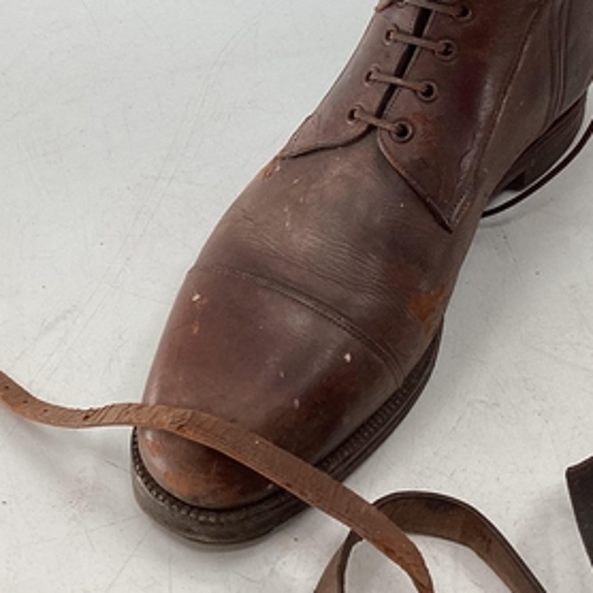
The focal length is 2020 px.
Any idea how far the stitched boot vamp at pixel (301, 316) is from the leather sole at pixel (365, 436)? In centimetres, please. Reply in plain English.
Roughly 4.5 cm.
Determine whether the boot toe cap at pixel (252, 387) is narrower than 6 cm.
Nope
